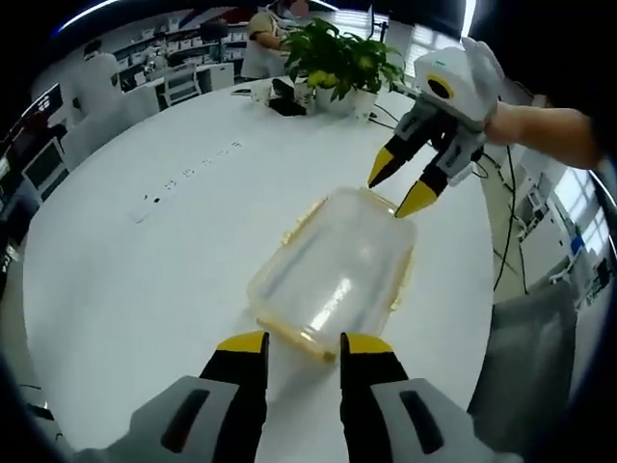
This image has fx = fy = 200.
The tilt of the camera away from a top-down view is 38 deg.
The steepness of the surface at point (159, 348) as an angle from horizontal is 0 deg.
